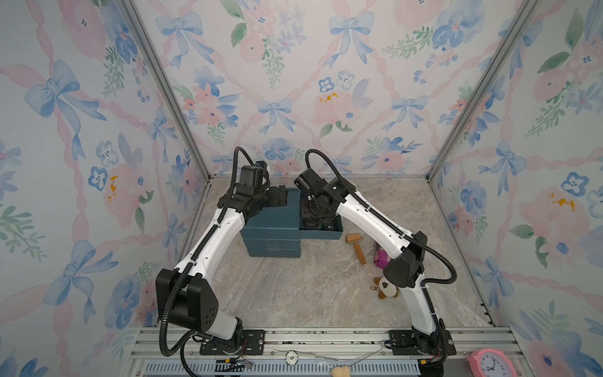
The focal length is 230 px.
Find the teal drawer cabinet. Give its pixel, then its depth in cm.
(273, 231), 77.4 cm
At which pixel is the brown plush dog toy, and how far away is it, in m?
(386, 289), 0.844 m
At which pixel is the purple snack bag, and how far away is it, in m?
(382, 259), 0.882 m
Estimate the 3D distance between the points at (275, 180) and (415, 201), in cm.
70.7
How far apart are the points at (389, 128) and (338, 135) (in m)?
0.231
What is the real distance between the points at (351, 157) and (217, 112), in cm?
65.7
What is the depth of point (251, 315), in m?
0.813
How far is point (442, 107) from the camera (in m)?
0.983
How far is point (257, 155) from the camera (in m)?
1.179
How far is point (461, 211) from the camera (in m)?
1.036
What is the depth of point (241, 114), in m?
1.008
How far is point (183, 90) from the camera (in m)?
0.920
